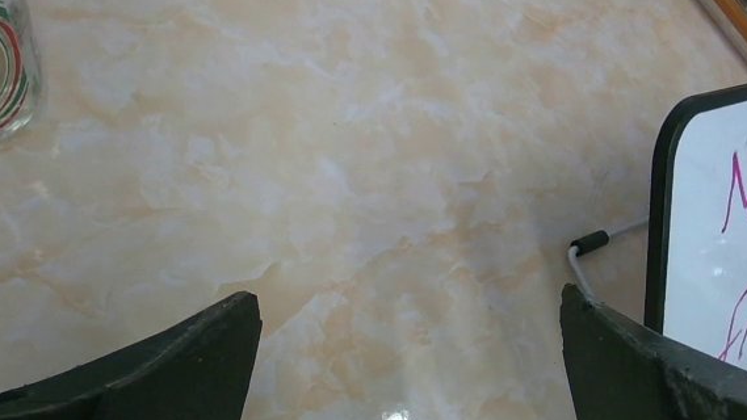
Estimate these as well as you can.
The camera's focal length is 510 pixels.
The lateral correction needed for the whiteboard @ (733, 190) is to the right.
To be level with the whiteboard @ (733, 190), the gripper must still advance 61 millimetres.
